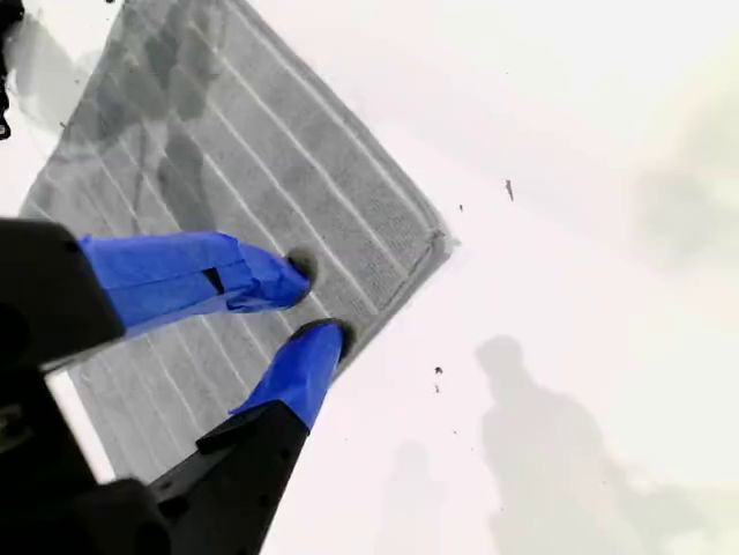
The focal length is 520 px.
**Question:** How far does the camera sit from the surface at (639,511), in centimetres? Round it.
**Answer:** 19 cm

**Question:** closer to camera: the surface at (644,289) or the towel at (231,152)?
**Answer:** the surface at (644,289)

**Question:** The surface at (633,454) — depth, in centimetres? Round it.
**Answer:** 19 cm

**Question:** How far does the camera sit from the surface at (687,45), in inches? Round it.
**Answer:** 7 in

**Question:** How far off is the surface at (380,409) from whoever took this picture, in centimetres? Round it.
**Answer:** 24 cm

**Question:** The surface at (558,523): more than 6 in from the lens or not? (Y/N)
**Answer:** Y

